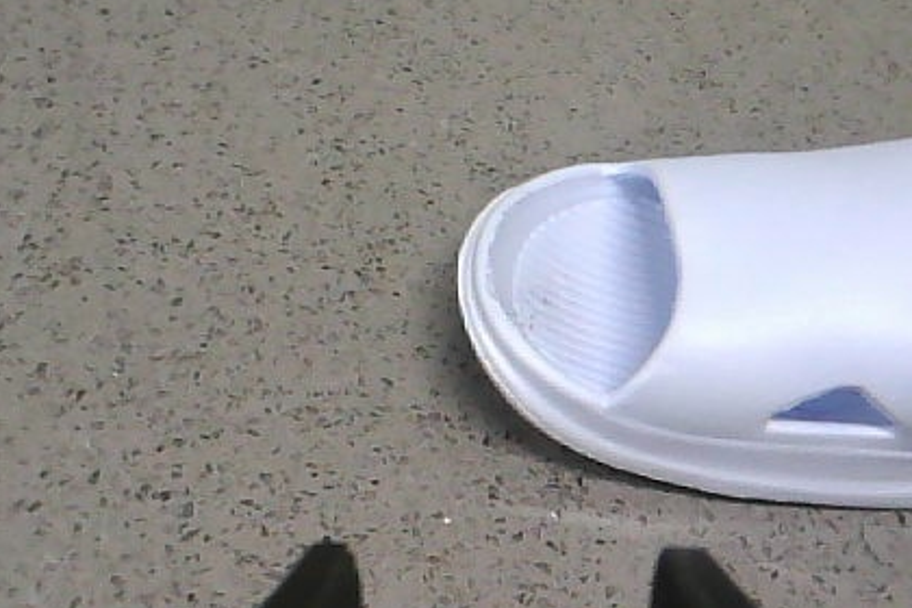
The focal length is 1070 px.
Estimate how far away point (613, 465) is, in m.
0.251
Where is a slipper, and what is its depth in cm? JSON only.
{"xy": [819, 326], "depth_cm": 24.2}
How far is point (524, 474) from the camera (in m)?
0.257
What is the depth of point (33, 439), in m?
0.237
